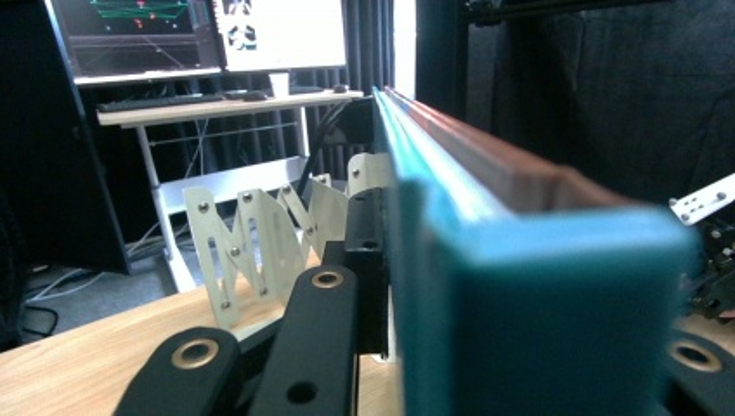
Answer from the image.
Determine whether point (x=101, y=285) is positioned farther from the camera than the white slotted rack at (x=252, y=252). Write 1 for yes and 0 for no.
1
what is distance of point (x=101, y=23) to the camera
140 centimeters.
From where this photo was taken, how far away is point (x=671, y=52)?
103 centimeters.
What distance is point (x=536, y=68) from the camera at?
137 centimeters.
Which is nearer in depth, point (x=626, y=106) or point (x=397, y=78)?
Point (x=626, y=106).
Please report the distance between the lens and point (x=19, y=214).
153 centimeters.
